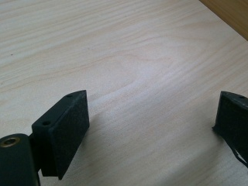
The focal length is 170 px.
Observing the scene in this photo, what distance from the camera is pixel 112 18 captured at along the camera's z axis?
0.493 feet

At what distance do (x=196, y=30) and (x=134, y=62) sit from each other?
0.062m

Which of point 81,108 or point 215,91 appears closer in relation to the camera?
point 81,108

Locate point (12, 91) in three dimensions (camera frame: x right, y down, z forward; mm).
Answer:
(-76, -1, 121)

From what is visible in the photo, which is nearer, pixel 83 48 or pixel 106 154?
pixel 106 154

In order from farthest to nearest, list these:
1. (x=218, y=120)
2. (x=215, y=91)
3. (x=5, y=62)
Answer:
(x=5, y=62)
(x=215, y=91)
(x=218, y=120)

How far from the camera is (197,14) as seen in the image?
5.72 inches

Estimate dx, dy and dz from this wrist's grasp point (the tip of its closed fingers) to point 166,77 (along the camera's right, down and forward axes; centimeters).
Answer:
(1.0, -1.8, 0.4)

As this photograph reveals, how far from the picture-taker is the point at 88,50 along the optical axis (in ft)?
0.440

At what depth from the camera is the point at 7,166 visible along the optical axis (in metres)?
0.052

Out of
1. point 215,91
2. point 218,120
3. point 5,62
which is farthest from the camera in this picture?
point 5,62

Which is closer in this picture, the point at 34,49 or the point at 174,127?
the point at 174,127

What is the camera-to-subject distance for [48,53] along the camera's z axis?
13.6 centimetres

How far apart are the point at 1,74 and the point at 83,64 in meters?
0.059

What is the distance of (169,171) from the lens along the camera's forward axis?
0.088 m

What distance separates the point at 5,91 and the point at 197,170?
0.131 meters

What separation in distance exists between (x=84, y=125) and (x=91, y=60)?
2.30 inches

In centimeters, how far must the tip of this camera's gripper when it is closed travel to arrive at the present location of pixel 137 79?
2.0

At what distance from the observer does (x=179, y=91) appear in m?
0.110

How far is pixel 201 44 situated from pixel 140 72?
0.055 m

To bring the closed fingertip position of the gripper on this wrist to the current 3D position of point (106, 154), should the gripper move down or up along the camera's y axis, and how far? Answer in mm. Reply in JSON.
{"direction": "down", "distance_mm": 27}

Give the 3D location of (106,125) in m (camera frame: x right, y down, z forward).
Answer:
(-0.010, 0.020, 0.104)

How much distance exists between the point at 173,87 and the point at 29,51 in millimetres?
114

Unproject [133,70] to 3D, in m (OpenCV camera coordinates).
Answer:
(0.007, -0.016, 0.121)

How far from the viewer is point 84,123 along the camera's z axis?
0.092m

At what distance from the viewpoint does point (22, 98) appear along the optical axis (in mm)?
118

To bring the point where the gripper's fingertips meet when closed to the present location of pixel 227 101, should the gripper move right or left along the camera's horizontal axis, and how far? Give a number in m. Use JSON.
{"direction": "right", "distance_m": 0.031}
